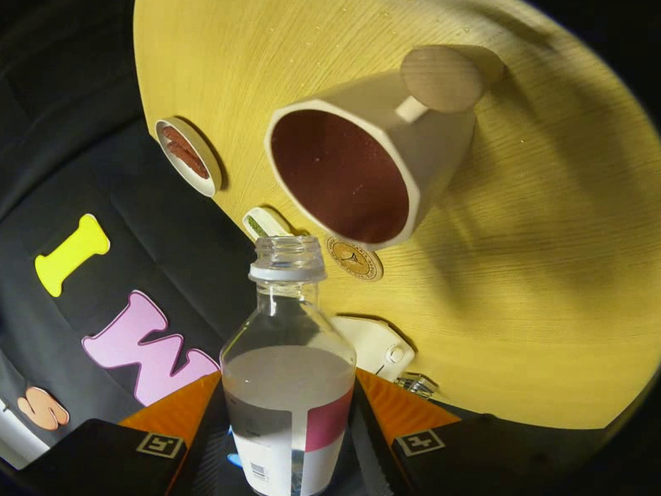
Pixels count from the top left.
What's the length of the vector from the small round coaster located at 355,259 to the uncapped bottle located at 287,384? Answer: Around 295 mm
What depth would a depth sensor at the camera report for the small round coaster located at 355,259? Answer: Around 380 mm
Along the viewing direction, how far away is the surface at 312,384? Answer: Around 94 mm
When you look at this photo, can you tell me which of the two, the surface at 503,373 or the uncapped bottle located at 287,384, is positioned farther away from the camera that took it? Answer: The surface at 503,373
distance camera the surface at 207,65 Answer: Around 241 mm
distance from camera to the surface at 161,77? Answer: Around 301 mm
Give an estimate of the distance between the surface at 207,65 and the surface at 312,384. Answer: Around 381 mm
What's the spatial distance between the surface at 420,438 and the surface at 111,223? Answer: Around 864 mm
